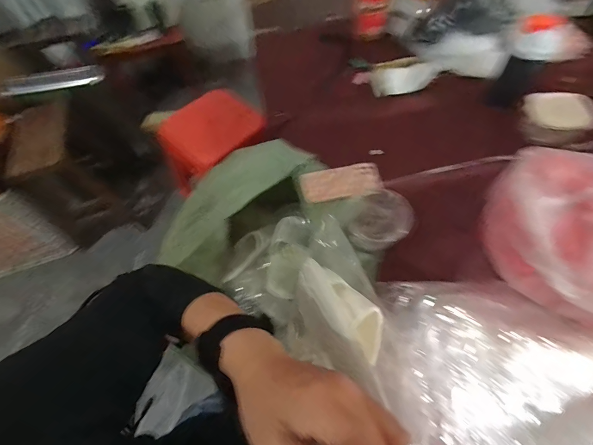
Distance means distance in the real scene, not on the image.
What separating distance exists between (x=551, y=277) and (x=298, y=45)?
82.2 centimetres

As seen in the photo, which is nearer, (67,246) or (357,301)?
(357,301)

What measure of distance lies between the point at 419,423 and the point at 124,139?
5.309 ft

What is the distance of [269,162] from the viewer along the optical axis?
683mm

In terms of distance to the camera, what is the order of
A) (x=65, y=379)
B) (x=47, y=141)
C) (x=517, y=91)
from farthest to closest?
(x=47, y=141), (x=517, y=91), (x=65, y=379)

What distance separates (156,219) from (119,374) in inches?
43.58

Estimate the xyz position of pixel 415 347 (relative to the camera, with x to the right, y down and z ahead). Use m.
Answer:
(0.172, 0.180, 0.443)

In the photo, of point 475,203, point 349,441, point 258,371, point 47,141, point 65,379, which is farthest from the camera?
point 47,141

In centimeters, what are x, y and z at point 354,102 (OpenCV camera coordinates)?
(14.9, -30.6, 78.4)

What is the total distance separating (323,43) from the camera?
2.936 feet

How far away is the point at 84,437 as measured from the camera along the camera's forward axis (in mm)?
407

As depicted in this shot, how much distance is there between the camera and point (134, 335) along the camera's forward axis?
1.408 ft

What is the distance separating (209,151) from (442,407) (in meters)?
1.19

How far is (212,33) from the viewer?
1.72 meters

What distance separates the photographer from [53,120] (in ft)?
3.73

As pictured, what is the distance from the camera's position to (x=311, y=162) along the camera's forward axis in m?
0.71

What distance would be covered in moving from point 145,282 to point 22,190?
0.96 m

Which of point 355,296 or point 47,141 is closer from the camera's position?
point 355,296

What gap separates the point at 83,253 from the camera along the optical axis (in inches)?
50.12

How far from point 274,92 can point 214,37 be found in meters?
1.15

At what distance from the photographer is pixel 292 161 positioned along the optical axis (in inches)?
27.44

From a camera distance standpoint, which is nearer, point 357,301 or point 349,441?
point 349,441

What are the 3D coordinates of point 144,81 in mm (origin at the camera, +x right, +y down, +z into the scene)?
(-739, -687, 1490)
